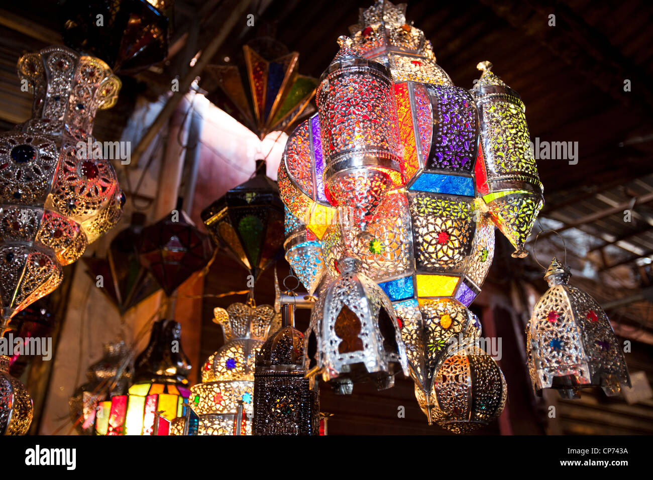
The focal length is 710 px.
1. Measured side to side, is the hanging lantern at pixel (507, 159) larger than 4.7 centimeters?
yep
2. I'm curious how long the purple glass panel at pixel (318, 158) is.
15.4 centimeters
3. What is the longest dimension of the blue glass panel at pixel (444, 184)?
10.0 centimeters
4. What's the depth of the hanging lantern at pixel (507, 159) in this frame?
119.9 centimeters
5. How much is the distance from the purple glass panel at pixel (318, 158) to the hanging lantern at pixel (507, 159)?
32.4 centimeters
